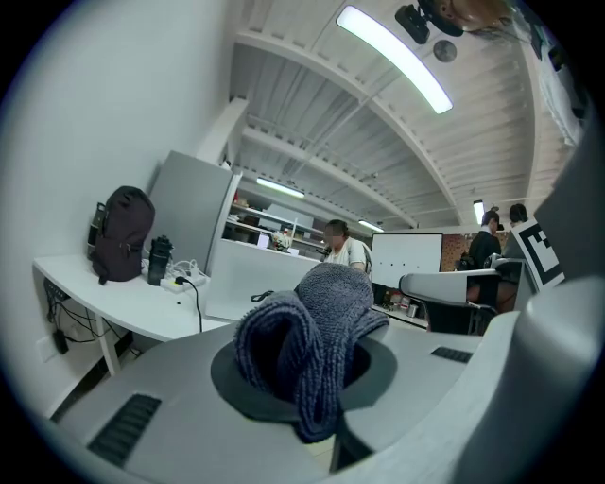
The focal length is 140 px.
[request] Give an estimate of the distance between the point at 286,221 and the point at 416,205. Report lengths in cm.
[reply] about 356.0 centimetres
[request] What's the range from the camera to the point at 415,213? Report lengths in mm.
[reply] about 3524 millimetres
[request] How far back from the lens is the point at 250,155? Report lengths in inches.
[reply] about 111.1 inches
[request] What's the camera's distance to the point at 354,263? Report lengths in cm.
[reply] about 117.7 centimetres
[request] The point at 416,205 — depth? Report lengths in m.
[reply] about 3.135 metres
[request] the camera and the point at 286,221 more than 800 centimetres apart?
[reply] no
